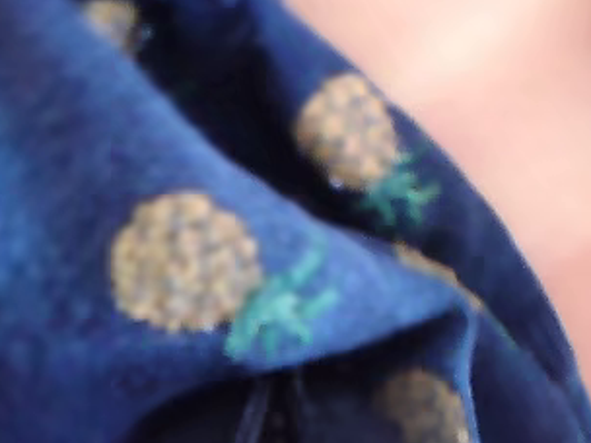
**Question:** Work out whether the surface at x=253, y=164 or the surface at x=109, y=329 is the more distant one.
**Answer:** The surface at x=253, y=164

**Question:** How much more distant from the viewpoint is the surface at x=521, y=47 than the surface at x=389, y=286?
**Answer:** 1.0 inches

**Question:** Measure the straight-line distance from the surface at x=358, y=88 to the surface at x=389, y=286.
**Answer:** 1.0 inches

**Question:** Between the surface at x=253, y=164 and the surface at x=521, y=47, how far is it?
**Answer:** 1.7 inches

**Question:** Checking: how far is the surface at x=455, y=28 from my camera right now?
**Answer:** 4.8 inches

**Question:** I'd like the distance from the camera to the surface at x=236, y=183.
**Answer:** 3.8 inches

